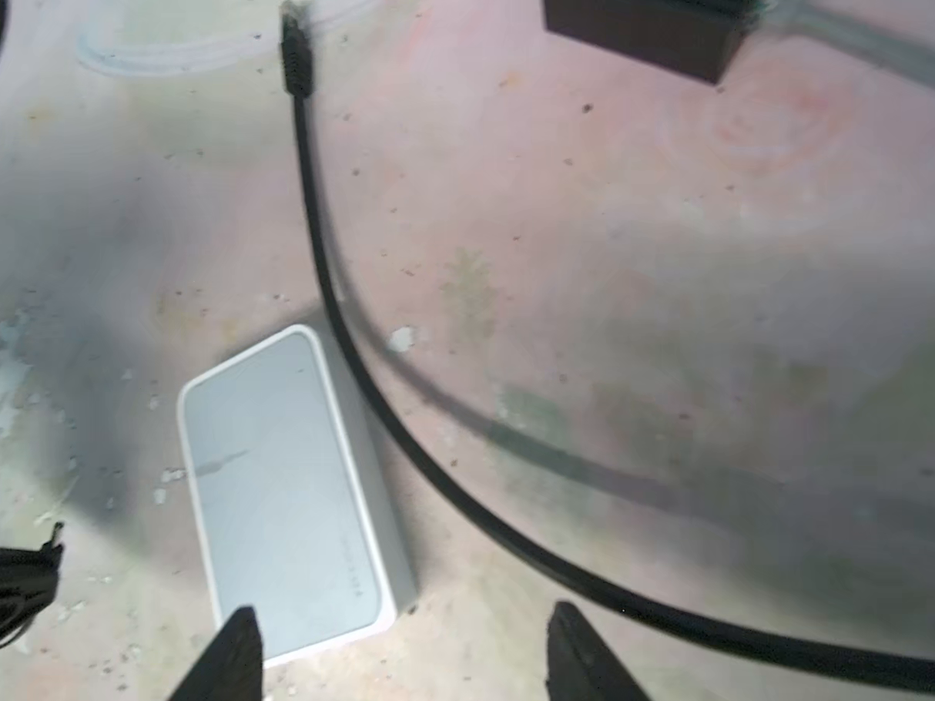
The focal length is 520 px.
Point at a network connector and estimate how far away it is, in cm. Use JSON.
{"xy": [297, 51], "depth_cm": 24.1}
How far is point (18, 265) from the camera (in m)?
0.310
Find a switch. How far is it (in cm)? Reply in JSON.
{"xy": [293, 491], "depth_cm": 18.6}
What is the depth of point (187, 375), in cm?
24.4
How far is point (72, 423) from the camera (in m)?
0.268
